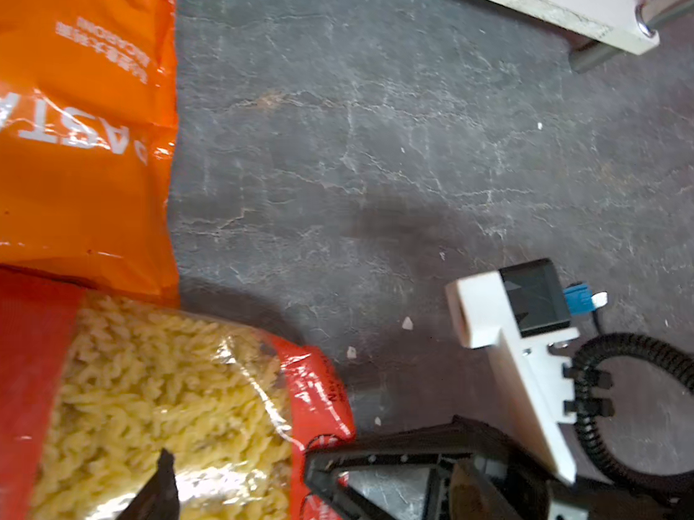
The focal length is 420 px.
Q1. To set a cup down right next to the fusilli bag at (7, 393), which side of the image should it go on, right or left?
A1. Left

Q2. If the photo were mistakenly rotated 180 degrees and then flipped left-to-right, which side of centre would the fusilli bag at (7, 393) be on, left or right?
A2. Left

